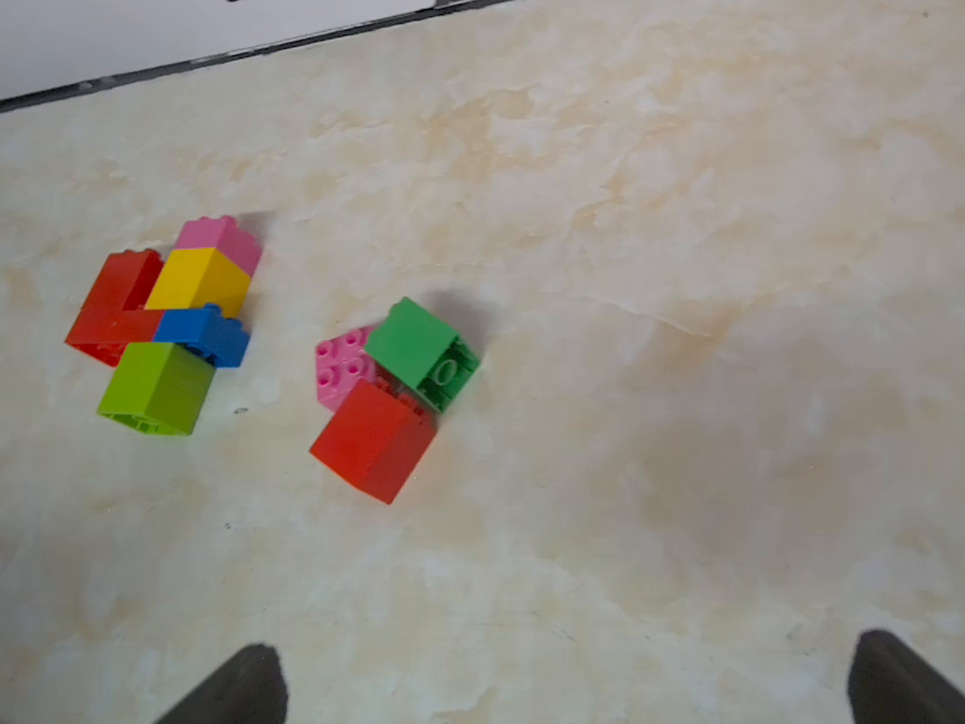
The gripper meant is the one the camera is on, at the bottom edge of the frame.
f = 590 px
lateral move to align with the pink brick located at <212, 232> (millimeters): left 213
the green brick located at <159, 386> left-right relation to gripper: left
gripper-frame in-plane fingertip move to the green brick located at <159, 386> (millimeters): left 215; down 70
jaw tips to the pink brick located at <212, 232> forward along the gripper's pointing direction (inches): 10.8
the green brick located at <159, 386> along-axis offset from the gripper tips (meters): 0.200
